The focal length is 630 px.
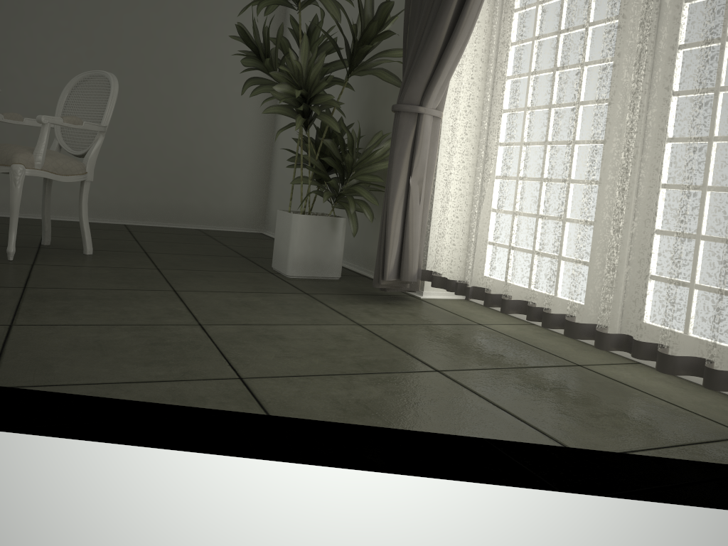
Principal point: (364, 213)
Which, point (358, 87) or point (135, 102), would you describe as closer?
point (358, 87)

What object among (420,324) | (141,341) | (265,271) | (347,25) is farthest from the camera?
(347,25)

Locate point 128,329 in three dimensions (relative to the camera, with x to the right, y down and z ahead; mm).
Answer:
(-770, 379, 2051)

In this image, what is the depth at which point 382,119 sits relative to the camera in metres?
3.86

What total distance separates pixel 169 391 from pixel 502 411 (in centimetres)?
85

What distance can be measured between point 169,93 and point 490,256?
12.7ft

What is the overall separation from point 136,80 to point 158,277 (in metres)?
2.92

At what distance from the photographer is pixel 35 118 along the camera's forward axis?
5093mm

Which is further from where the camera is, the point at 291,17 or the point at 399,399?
the point at 291,17

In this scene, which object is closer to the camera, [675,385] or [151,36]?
[675,385]

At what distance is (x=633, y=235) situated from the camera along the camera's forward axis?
2.01 meters

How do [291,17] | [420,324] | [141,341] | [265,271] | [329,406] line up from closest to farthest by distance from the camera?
[329,406], [141,341], [420,324], [265,271], [291,17]

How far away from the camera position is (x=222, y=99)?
18.7 feet

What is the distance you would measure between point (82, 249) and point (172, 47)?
245 centimetres

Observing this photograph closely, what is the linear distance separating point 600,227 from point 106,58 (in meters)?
4.53

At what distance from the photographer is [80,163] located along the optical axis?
344 cm

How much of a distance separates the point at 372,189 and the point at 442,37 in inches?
43.4

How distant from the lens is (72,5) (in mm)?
5137

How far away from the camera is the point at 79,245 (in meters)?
3.86

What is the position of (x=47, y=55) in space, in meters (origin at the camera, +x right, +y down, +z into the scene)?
(-2.56, -1.29, 5.09)

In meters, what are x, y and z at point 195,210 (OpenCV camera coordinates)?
(-1.53, -0.03, 5.69)

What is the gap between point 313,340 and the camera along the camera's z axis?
2161 millimetres

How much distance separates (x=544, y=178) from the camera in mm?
2477
